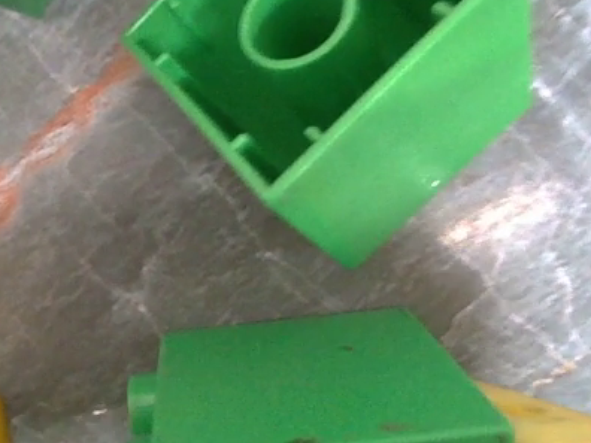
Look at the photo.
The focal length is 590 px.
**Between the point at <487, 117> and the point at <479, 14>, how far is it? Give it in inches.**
0.7in.

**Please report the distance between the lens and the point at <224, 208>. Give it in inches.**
3.4in.

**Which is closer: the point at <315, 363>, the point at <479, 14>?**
The point at <479, 14>.

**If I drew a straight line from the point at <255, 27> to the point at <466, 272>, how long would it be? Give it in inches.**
2.0in.

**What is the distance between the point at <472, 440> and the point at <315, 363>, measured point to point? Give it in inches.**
0.8in.

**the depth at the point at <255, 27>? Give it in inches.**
2.6in.

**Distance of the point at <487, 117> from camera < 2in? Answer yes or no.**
No.

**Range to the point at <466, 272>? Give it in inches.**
3.7in.

